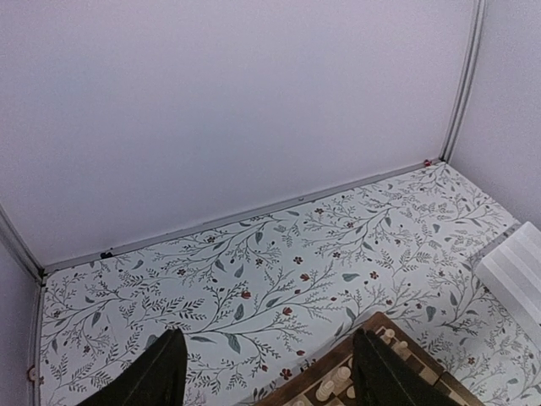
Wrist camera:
- Given 0.89 metres, is the spot at (67, 107) nearer the camera than that?
- yes
- Tell me if the white tray at (515, 271) is farther away than the spot at (465, 362).
- yes
- From this vantage point, how far off is the spot at (321, 74)?
- ~0.513 metres
- Which would the camera see as farther away: the spot at (142, 82) or the spot at (294, 125)?
- the spot at (294, 125)
- Based on this photo, what's the distance between the spot at (142, 82) and the white tray at (515, 271)?
- ~0.796 metres
